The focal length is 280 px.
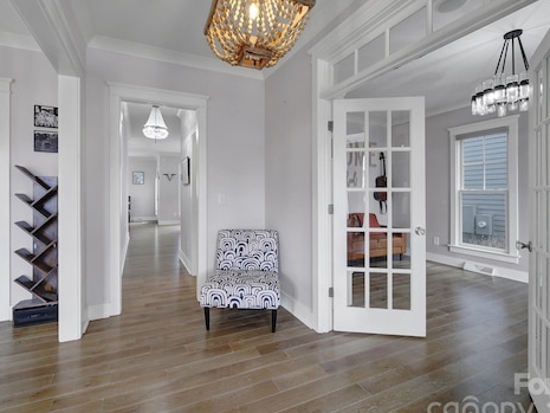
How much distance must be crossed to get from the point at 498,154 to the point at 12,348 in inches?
243

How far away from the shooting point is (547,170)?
1.53 meters

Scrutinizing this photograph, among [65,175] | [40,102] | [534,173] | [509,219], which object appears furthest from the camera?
[509,219]

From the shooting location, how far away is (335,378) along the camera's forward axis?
1895 millimetres

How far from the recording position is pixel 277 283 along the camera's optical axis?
2.51 metres

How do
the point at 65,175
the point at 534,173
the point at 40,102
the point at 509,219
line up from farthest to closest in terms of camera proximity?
1. the point at 509,219
2. the point at 40,102
3. the point at 65,175
4. the point at 534,173

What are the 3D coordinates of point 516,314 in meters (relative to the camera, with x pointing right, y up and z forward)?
(2.36, -1.05, 3.00)

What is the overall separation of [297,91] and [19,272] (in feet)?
10.3

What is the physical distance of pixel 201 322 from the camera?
2.61 metres

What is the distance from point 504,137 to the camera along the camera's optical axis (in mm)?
4353

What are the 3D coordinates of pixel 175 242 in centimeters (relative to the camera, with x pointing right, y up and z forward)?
(-246, -84, 673)

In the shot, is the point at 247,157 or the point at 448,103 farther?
the point at 448,103

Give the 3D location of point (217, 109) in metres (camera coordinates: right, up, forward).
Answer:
(-0.66, 1.08, 3.00)

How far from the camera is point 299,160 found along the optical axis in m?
2.65

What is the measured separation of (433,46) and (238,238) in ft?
7.28

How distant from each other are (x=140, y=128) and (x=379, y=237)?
20.3 ft

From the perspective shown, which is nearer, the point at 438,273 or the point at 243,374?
the point at 243,374

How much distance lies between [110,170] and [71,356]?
1.54 metres

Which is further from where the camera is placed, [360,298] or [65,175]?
[360,298]

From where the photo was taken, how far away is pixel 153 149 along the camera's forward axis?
356 inches

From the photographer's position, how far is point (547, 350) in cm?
159

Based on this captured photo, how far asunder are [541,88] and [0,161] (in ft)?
13.4

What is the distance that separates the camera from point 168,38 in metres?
2.51
